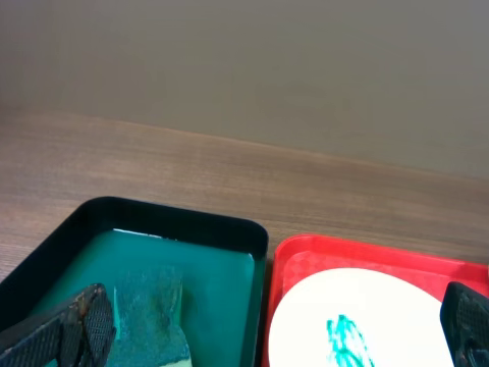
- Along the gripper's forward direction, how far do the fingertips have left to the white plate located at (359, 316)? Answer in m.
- about 0.150 m
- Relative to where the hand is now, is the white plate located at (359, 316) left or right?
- right
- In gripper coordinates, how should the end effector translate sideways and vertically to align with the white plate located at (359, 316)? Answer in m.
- 0.076 m right; 0.172 m down
